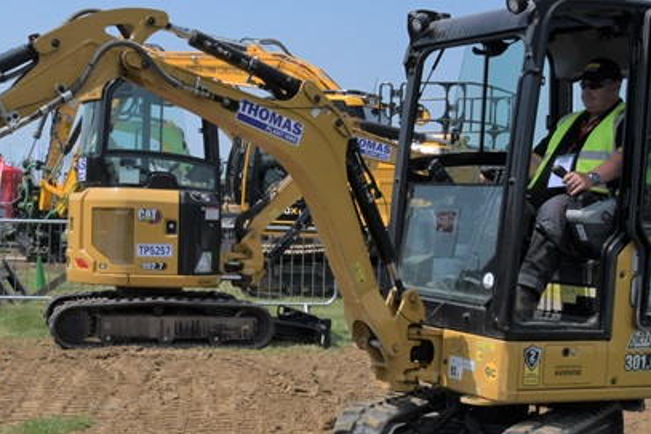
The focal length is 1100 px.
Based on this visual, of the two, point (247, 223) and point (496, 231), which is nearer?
point (496, 231)

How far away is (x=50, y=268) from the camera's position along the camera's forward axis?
16643mm

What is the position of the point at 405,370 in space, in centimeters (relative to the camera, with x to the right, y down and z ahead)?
(46, 90, 645)

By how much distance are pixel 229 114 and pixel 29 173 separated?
1644 centimetres

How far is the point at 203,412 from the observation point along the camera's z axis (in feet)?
27.2

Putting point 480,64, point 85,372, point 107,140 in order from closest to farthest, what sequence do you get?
point 480,64 → point 85,372 → point 107,140

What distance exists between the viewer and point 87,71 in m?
5.56

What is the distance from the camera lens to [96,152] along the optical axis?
1175cm

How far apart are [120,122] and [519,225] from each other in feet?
22.0

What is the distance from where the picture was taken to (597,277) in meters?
6.36

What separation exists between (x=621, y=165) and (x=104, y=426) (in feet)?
12.8

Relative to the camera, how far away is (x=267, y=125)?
19.8ft

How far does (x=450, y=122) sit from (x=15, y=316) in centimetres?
765

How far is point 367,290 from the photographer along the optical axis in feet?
20.8

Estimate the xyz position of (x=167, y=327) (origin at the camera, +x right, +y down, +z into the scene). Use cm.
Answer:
(-167, 117, 1146)

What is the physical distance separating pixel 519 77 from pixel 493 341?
146cm

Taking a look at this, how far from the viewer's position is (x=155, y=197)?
11320mm

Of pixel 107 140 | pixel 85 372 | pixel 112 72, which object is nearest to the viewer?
pixel 112 72

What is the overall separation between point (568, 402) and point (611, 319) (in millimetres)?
589

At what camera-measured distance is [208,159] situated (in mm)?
12203

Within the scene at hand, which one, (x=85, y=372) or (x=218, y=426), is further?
(x=85, y=372)

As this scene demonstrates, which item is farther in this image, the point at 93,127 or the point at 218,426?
the point at 93,127

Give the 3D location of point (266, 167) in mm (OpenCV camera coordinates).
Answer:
(-916, -764, 16911)
